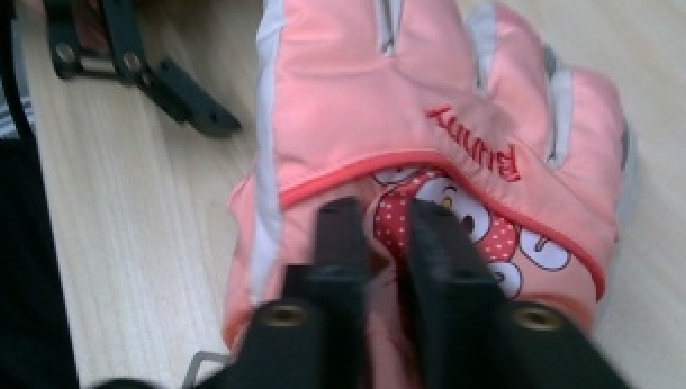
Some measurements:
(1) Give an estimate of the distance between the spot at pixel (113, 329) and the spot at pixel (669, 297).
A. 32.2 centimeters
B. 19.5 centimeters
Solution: B.
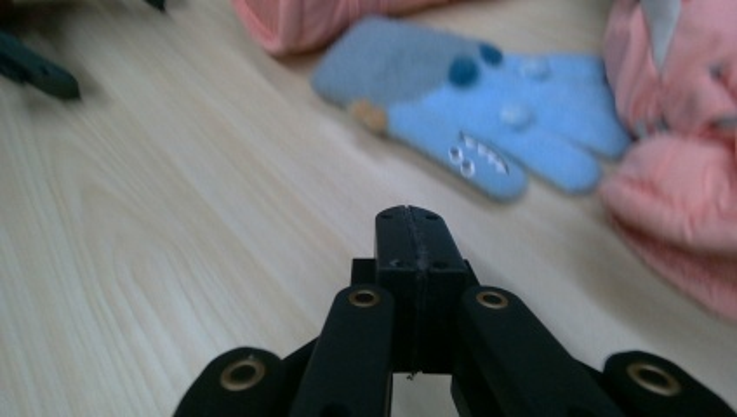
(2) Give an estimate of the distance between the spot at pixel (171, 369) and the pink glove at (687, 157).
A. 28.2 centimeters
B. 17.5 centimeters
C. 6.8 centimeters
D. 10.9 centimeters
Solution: B.
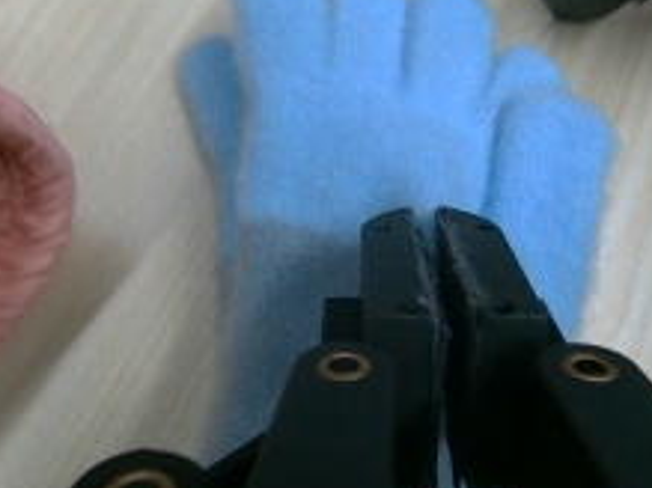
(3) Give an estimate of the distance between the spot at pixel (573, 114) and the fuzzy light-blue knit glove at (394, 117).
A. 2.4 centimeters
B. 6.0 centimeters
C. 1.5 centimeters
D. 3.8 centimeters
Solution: D.
